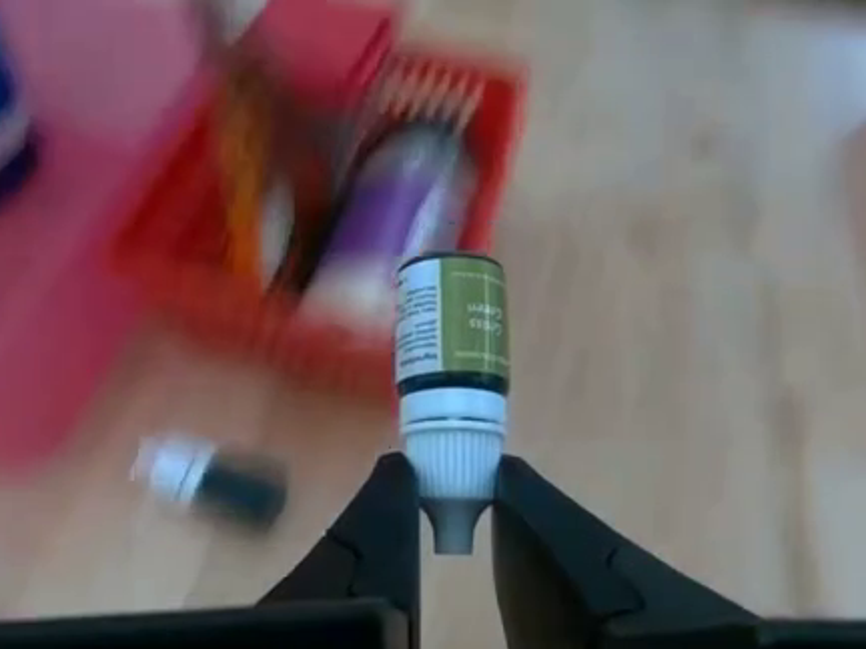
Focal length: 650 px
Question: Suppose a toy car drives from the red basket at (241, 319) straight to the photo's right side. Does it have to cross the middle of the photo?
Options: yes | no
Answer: yes

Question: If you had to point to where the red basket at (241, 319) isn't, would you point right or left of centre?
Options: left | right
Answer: right

